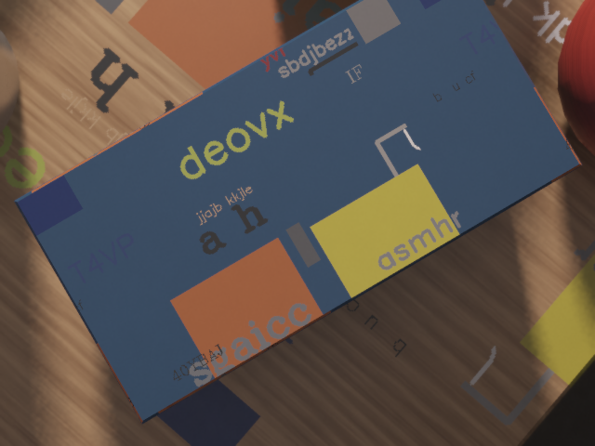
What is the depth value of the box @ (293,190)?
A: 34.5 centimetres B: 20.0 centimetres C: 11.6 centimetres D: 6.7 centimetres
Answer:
B
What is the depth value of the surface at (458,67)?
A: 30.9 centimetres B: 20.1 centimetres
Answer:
B
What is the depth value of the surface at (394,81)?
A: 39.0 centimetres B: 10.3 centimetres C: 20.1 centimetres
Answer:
C
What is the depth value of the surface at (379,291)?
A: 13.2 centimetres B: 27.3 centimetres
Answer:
B
